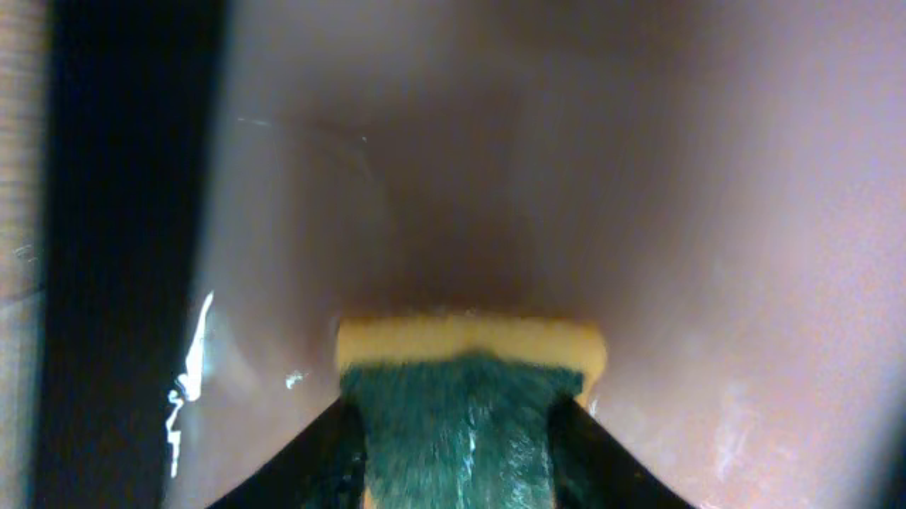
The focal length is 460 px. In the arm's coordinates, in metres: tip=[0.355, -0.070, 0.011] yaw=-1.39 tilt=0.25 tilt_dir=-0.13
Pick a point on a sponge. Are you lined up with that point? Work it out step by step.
Sponge: pixel (467, 341)
Going straight down, the gripper lands at: (450, 417)
Gap right in the picture ≈ 0.003 m
Gap up in the picture ≈ 0.019 m
Picture right, in the arm's axes = (cos(yaw), sin(yaw)) = (cos(-1.39), sin(-1.39)) = (0.180, -0.984)
Picture up, in the arm's axes = (-sin(yaw), cos(yaw)) = (0.984, 0.180)
Move = gap right * picture right + gap up * picture up = 0.003 * (0.180, -0.984) + 0.019 * (0.984, 0.180) = (0.019, 0.000) m
Target = tip + move = (0.355, -0.070) + (0.019, 0.000) = (0.374, -0.070) m
Length of the move = sqrt(0.019^2 + 0.000^2) = 0.019 m
Lined up (within 0.02 m)? 0.019 < 0.02, so yes
